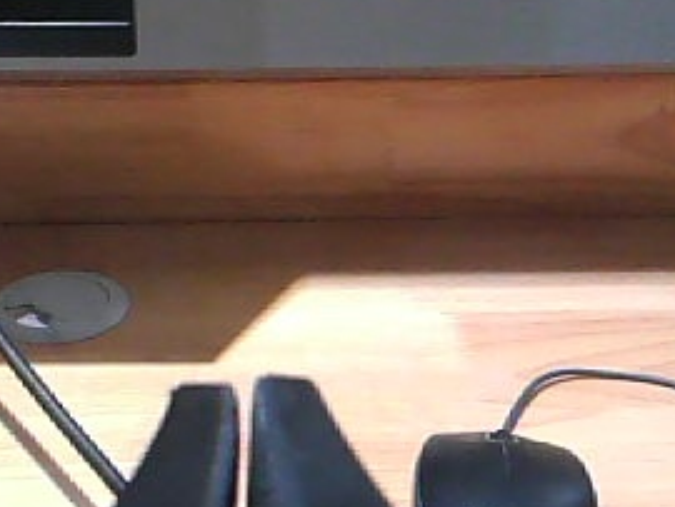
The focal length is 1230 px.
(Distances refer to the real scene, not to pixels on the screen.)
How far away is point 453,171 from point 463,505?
10.59 inches

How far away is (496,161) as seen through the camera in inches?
26.37

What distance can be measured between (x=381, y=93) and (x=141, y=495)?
563 millimetres

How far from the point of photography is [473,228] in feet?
2.207

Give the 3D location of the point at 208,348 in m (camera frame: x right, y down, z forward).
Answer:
(-0.058, 0.043, 0.562)

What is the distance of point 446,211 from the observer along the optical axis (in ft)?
2.237

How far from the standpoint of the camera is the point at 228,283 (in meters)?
0.614

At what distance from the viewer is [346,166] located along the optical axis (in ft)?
2.177

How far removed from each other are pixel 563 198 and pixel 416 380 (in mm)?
183

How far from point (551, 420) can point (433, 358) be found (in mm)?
61

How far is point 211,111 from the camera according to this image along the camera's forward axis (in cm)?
64.0

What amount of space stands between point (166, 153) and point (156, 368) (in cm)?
14.6

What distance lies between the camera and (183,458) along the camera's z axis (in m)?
0.100

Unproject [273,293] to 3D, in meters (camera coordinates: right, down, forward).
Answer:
(-0.031, 0.020, 0.607)

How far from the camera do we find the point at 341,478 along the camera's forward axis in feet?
0.324

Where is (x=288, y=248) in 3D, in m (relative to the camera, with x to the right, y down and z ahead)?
(-0.025, -0.003, 0.647)

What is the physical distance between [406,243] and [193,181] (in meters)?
0.117

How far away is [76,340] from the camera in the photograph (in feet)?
1.835
